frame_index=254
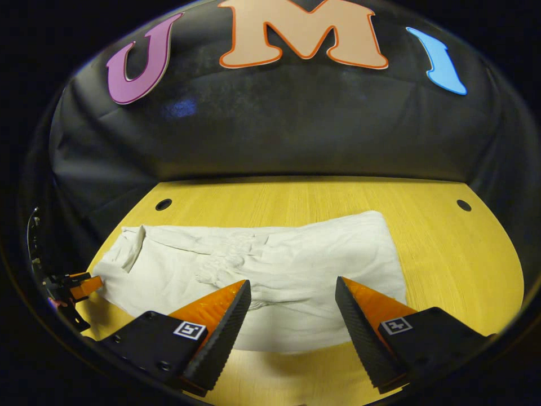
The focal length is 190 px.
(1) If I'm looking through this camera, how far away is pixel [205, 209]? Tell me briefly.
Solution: The range from the camera to pixel [205, 209] is 0.422 metres.
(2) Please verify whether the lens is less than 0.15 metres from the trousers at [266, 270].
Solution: no
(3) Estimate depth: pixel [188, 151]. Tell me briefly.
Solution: Pixel [188, 151] appears at a camera distance of 0.427 metres.
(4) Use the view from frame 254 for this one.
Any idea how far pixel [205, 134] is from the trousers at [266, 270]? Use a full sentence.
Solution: The estimated distance from the trousers at [266, 270] to pixel [205, 134] is 0.363 metres.
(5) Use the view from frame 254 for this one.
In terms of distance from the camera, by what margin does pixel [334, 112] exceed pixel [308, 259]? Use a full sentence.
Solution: Seen from the camera, pixel [334, 112] lies further off than pixel [308, 259] by about 0.094 metres.
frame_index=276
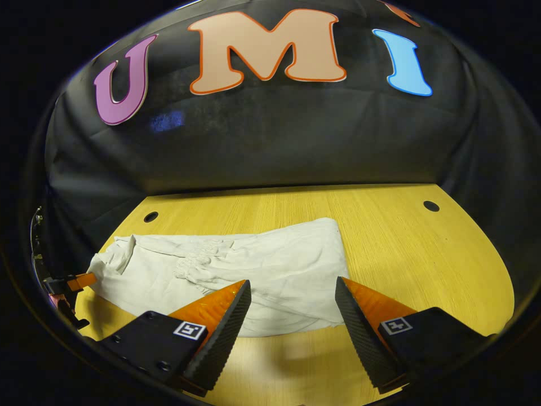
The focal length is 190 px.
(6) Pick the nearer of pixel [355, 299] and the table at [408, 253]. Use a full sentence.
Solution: Between pixel [355, 299] and the table at [408, 253], the one closer to the camera is pixel [355, 299].
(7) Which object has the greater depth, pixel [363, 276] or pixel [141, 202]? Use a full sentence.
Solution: In terms of distance to the camera, between pixel [363, 276] and pixel [141, 202] the larger belongs to pixel [141, 202].
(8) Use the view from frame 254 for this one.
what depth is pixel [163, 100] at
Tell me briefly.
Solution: Measured from the camera, pixel [163, 100] is 0.310 metres away.
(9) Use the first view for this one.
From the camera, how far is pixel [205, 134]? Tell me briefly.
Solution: The camera sees pixel [205, 134] at a depth of 0.388 metres.
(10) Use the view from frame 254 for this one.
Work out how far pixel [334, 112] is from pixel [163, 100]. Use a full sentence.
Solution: Measured point to point, pixel [334, 112] and pixel [163, 100] are 0.398 metres apart.
